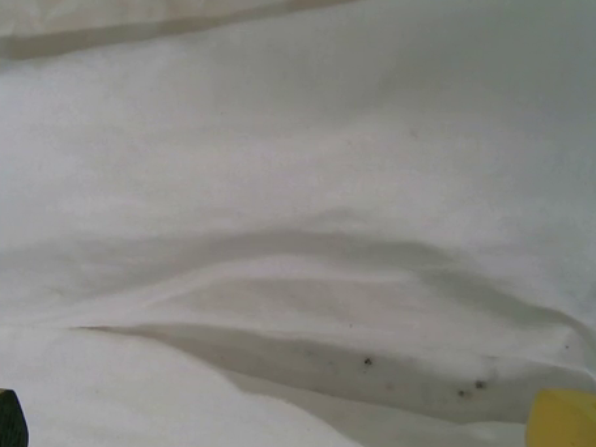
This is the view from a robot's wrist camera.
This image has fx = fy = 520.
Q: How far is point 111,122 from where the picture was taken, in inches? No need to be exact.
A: 7 in
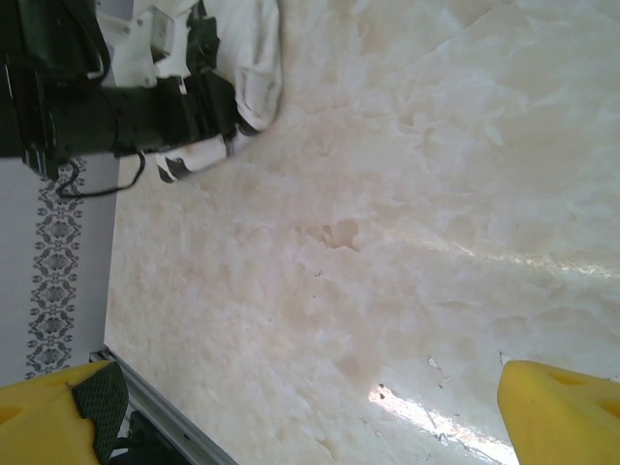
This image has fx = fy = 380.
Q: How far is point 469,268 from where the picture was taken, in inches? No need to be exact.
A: 10 in
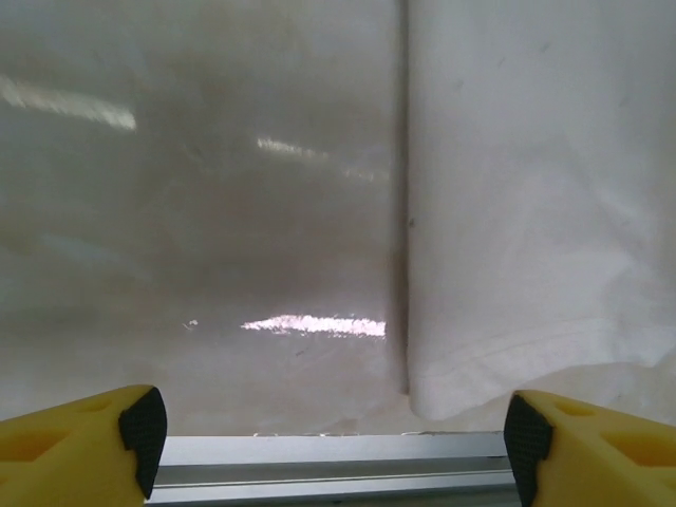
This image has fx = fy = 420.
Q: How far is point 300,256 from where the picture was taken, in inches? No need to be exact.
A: 5 in
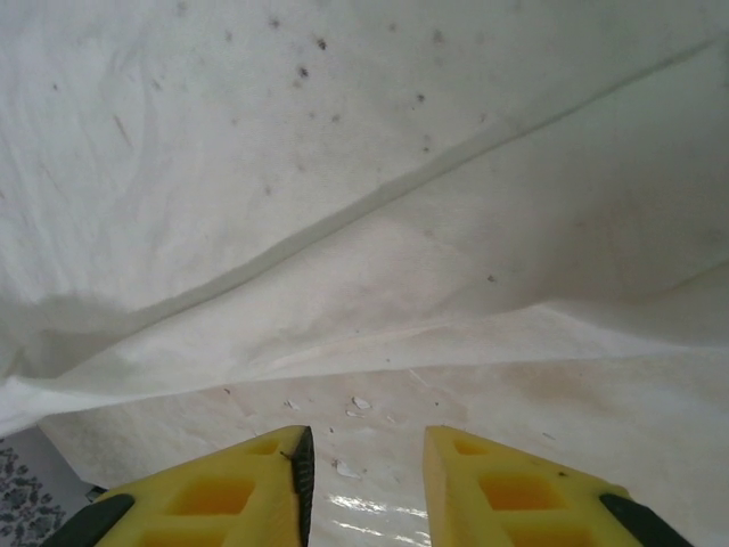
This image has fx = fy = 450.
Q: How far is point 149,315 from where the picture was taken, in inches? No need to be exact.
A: 10 in
